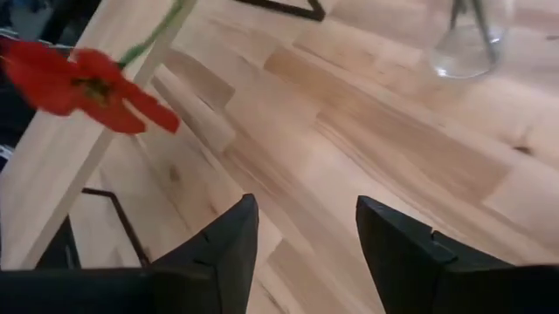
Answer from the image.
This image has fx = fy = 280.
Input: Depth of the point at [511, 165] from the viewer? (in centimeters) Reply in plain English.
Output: The point at [511, 165] has a depth from the camera of 20.3 centimeters.
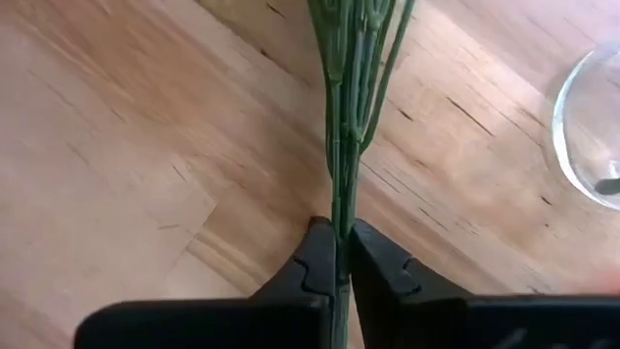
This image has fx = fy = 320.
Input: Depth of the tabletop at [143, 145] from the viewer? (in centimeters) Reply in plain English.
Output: The tabletop at [143, 145] has a depth from the camera of 11.1 centimeters.
